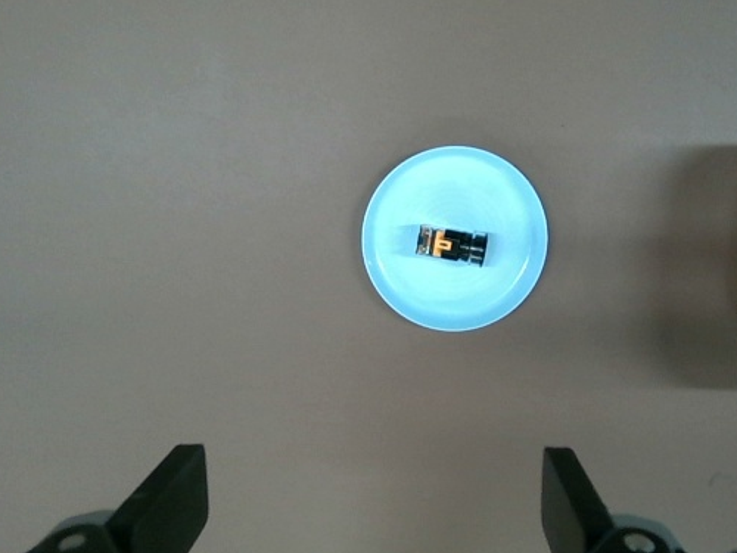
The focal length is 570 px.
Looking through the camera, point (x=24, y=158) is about 0.60 m away.
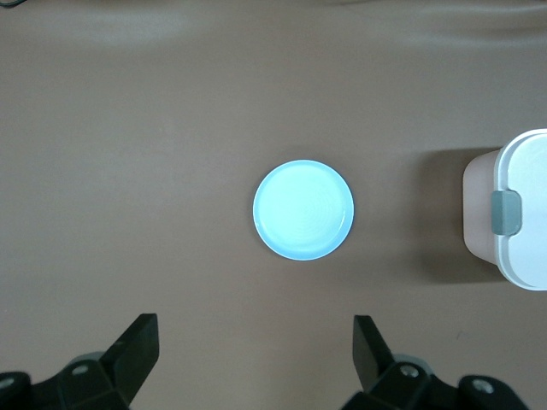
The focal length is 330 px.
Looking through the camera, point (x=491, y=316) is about 0.64 m away.
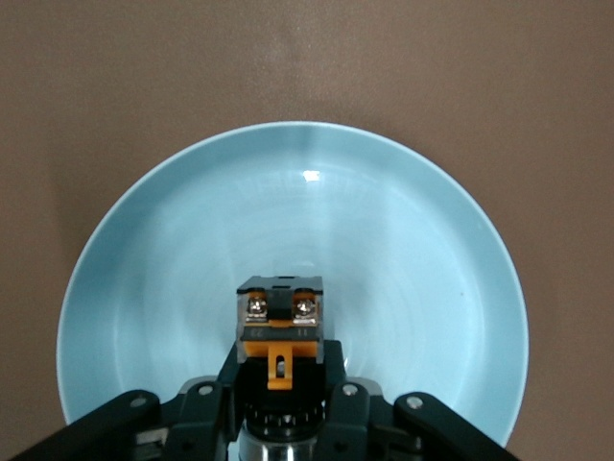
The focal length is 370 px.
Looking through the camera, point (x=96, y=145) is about 0.15 m away.
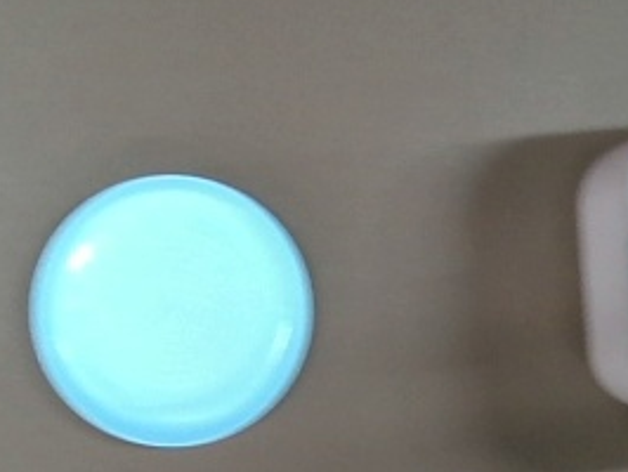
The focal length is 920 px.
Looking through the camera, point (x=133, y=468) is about 0.63 m away.
